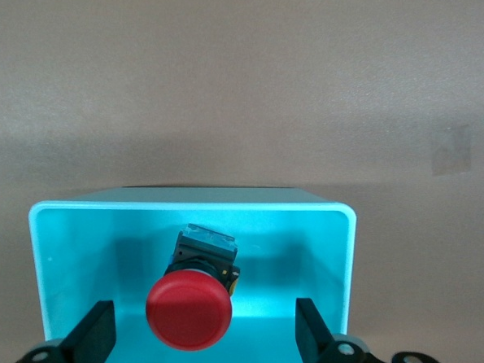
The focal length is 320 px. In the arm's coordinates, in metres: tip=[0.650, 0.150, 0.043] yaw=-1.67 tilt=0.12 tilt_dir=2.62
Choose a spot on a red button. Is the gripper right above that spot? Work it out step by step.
Red button: pixel (189, 308)
Spot straight below the gripper: (206, 307)
Offset right in the picture ≈ -0.004 m
Offset up in the picture ≈ 0.017 m
Picture right, in the arm's axes = (cos(yaw), sin(yaw)) = (cos(-1.67), sin(-1.67)) = (-0.099, -0.995)
Picture up, in the arm's axes = (-sin(yaw), cos(yaw)) = (0.995, -0.099)
Move = offset right · picture right + offset up · picture up = -0.004 · (-0.099, -0.995) + 0.017 · (0.995, -0.099) = (0.017, 0.002) m
New position = tip + move = (0.650, 0.150) + (0.017, 0.002) = (0.667, 0.152) m
Distance to move = √(0.017² + 0.002²) = 0.017 m
Lined up (within 0.02 m)? 0.017 < 0.02, so yes
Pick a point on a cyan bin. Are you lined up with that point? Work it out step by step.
Cyan bin: pixel (53, 250)
Spot straight below the gripper: (206, 307)
Offset right in the picture ≈ -0.071 m
Offset up in the picture ≈ 0.037 m
Picture right, in the arm's axes = (cos(yaw), sin(yaw)) = (cos(-1.67), sin(-1.67)) = (-0.099, -0.995)
Picture up, in the arm's axes = (-sin(yaw), cos(yaw)) = (0.995, -0.099)
Move = offset right · picture right + offset up · picture up = -0.071 · (-0.099, -0.995) + 0.037 · (0.995, -0.099) = (0.044, 0.067) m
New position = tip + move = (0.650, 0.150) + (0.044, 0.067) = (0.694, 0.217) m
Distance to move = √(0.044² + 0.067²) = 0.080 m
Lined up (within 0.02 m)? 0.080 ≥ 0.02, so no
